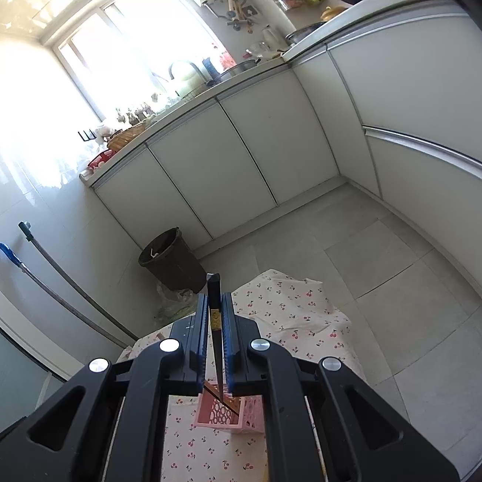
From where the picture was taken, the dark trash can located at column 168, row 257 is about 99.8 centimetres away.
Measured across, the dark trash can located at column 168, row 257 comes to 21.3 centimetres.
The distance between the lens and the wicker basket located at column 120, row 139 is 106.7 centimetres.
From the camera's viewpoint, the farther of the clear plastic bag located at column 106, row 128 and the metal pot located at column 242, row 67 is the clear plastic bag.
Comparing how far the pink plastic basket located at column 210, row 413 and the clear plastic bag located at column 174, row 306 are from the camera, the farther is the clear plastic bag.
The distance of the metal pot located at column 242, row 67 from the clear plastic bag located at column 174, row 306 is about 127.3 centimetres.
